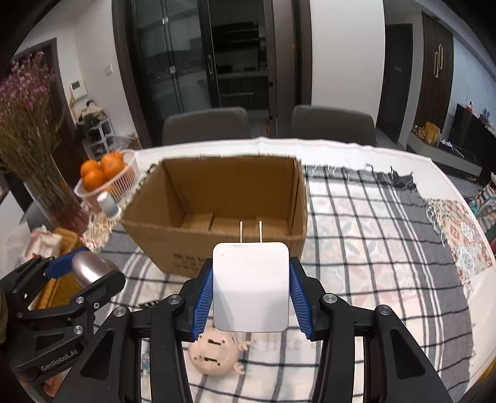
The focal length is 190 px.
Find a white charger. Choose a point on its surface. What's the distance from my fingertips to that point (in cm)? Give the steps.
Where the fingertips would meet: pixel (252, 266), depth ~ 12.9 cm
White charger: pixel (250, 272), depth ~ 10.5 cm
Ahead = object depth - fingertip depth = 10.5 - 12.9 = -2.4 cm
Right of the fingertips ~ -0.1 cm
Down from the fingertips ~ -0.4 cm
Distance = sqrt(ahead**2 + right**2 + down**2) = sqrt((-2.4)**2 + (-0.1)**2 + (-0.4)**2) = 2.4 cm
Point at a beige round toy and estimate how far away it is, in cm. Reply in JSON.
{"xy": [214, 354], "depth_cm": 19.2}
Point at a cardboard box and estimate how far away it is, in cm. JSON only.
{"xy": [190, 206], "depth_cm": 38.0}
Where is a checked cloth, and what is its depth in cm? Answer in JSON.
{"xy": [372, 248], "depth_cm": 31.8}
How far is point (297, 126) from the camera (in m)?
0.669
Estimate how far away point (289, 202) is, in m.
0.336
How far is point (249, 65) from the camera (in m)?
2.657
